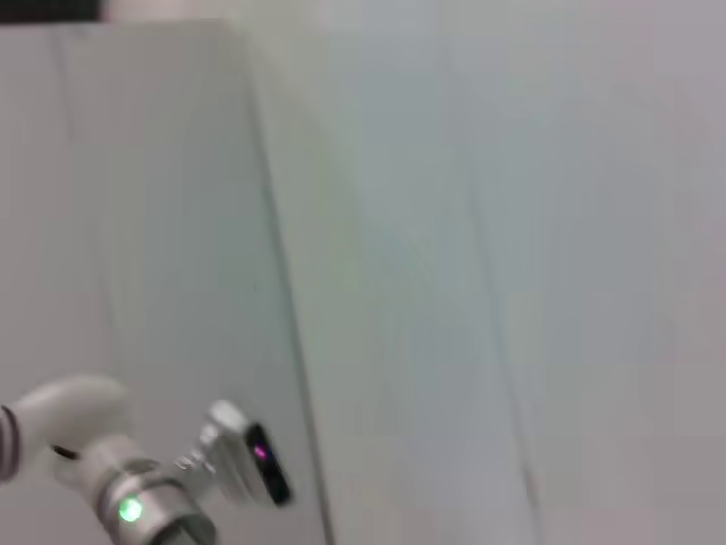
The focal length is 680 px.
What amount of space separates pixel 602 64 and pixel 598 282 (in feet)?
0.577

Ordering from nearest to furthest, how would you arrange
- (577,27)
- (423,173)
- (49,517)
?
(577,27) → (423,173) → (49,517)

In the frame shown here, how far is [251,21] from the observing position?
4.025 feet

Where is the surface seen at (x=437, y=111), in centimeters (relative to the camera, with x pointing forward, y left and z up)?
(75.4, -7.3, 17.8)

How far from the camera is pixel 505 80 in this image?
2.116 ft

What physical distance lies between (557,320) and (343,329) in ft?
1.686

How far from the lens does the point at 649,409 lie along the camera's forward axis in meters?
0.556

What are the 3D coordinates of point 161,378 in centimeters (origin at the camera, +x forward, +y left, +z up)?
(128.3, 38.8, -19.3)

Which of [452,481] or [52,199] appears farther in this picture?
[52,199]

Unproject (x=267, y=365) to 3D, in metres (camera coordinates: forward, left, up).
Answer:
(1.363, 0.205, -0.179)

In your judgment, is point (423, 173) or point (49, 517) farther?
point (49, 517)

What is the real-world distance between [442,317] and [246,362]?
0.634 metres

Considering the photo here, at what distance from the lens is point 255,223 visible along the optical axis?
1379mm

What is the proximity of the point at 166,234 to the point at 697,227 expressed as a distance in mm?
1034

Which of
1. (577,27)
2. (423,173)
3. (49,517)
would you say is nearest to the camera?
(577,27)

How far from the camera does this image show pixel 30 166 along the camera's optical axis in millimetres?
1251

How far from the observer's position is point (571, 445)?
650 mm

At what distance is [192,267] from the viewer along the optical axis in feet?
4.347

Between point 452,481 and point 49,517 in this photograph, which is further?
point 49,517

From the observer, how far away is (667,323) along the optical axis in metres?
0.526

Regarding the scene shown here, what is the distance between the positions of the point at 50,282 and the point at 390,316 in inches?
26.29

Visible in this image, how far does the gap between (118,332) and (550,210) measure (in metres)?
0.912

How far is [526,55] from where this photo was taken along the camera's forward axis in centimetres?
61.4
